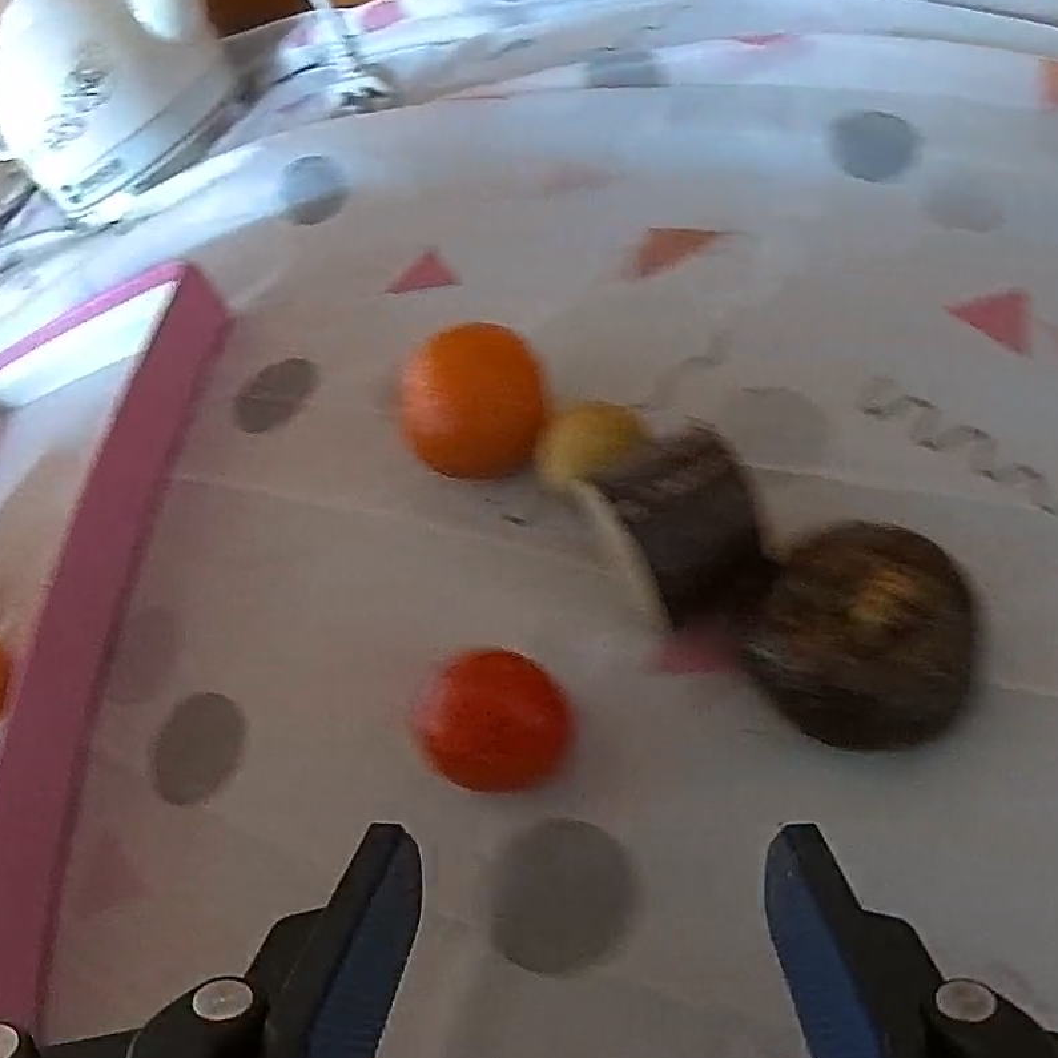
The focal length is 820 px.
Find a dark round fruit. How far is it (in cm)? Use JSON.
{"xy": [863, 639], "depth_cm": 14.0}
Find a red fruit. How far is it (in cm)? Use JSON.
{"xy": [493, 717], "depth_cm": 15.5}
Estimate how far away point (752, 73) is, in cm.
23.7
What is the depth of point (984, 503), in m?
0.172
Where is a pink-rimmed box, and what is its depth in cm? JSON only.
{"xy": [35, 471], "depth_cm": 27.4}
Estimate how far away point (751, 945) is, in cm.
14.2
